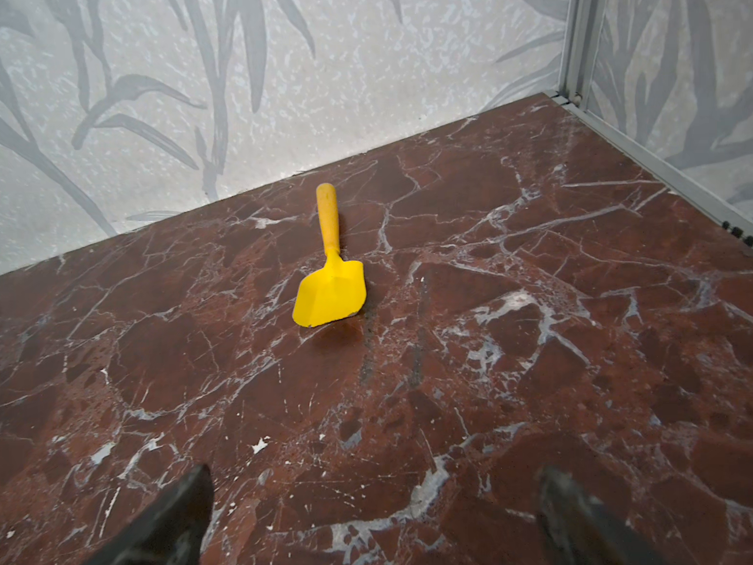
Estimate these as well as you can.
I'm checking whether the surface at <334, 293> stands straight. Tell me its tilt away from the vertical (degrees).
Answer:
79
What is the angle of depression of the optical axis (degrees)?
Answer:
45
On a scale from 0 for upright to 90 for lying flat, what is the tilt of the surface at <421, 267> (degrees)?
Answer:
90
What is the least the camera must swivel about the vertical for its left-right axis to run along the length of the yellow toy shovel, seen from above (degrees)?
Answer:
89
